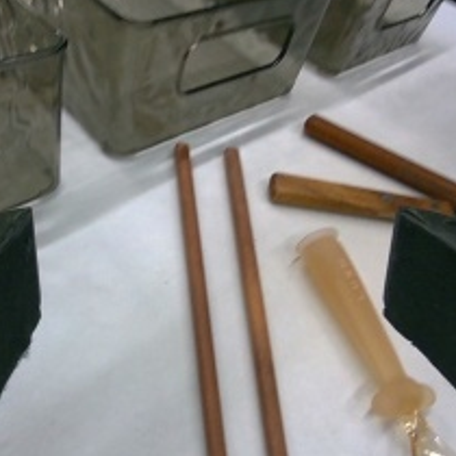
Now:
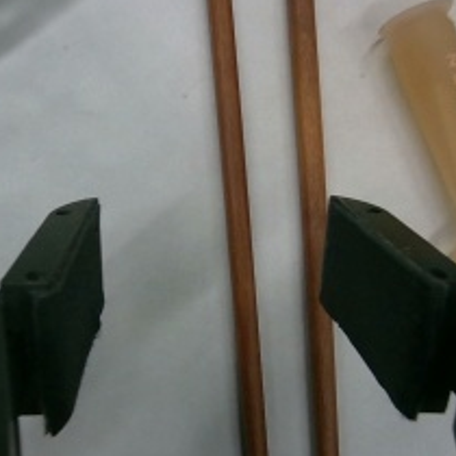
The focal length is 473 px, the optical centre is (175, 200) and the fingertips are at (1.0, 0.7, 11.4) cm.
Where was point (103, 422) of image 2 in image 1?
out of view
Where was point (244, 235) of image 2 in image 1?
[212, 381]
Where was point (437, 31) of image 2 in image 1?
[330, 247]
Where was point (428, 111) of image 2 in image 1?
[335, 297]
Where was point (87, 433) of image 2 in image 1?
out of view
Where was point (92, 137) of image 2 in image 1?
[99, 303]
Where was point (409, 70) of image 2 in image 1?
[318, 272]
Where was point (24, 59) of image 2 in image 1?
[57, 251]
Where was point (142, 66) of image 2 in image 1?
[138, 261]
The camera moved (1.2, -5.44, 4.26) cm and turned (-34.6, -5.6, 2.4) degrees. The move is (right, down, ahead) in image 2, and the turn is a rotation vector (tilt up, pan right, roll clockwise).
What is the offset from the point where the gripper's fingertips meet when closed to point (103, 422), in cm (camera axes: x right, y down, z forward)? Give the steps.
Same point in image 1: out of view, so can't triangulate
Depth ≈ 12.7 cm
Right of the camera = (x - centre x) · depth / focal length = (103 - 175) · 12.7 / 473 = -1.9 cm
Down from the camera = (y - centre y) · depth / focal length = (422 - 200) · 12.7 / 473 = 6.0 cm
Offset = (right, down, depth) - fingertips = (-1.9, 6.0, 12.7) - (1.0, 0.7, 11.4) = (-2.9, 5.3, 1.3) cm
Between the fingers? no
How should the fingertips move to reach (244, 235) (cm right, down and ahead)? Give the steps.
Same point in image 1: (212, 381)
Lens distortion: small
Corrected for the turn = (212, 381) rotated by (34.6, 5.6, -2.4) degrees = (259, 83)
Disparity in y = 83 - 235 = -152 px
Pixels from centre = 83 - 200 = -117 px
Depth = (focal length · move down - pixels from centre · move ahead) / disparity = (473 · (-5.44) - (-117) · 4.26) / (-152) = (-2573.12 - (-498.42)) / (-152) = -2074.7 / (-152) = 13.6 cm
Right of the camera = (x - centre x) · depth / focal length = (244 - 175) · 13.6 / 473 = 2.0 cm
Down from the camera = (y - centre y) · depth / focal length = (235 - 200) · 13.6 / 473 = 1.0 cm
Offset = (right, down, depth) - fingertips = (2.0, 1.0, 13.6) - (1.0, 0.7, 11.4) = (1.0, 0.3, 2.2) cm
Between the fingers? no
